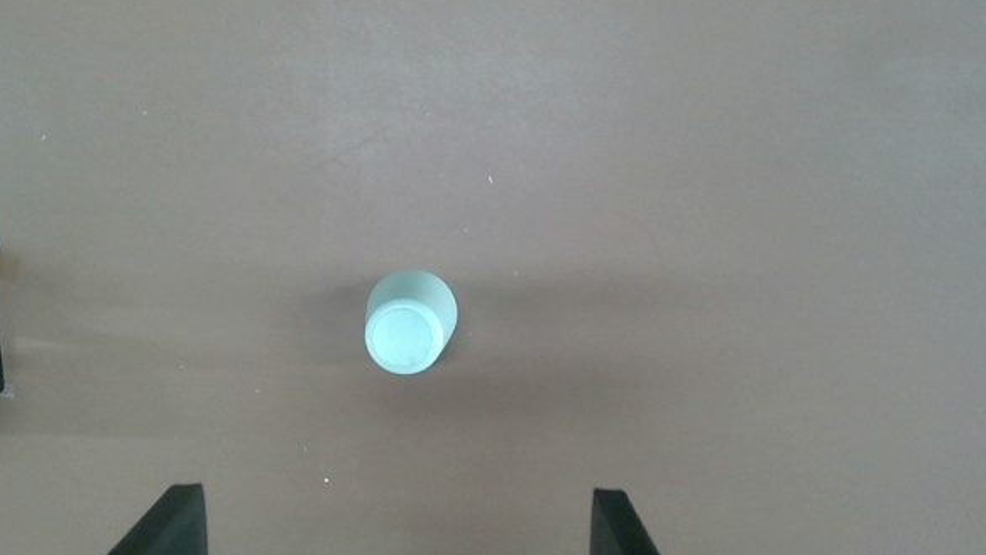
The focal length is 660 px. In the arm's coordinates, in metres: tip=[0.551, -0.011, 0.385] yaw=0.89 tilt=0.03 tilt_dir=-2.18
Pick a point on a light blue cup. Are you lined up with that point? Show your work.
Light blue cup: pixel (413, 310)
Where the gripper would land: (443, 286)
Offset right in the image ≈ -0.020 m
Offset up in the image ≈ -0.006 m
Image right, in the arm's axes = (cos(yaw), sin(yaw)) = (cos(0.89), sin(0.89)) = (0.629, 0.777)
Image up, in the arm's axes = (-sin(yaw), cos(yaw)) = (-0.777, 0.629)
Move = offset right · image right + offset up · image up = -0.020 · (0.629, 0.777) + (-0.006) · (-0.777, 0.629) = (-0.008, -0.019) m
New position = tip + move = (0.551, -0.011) + (-0.008, -0.019) = (0.543, -0.030) m
Distance to move = √((-0.008)² + (-0.019)²) = 0.021 m
Lined up (within 0.02 m)? 0.021 ≥ 0.02, so no
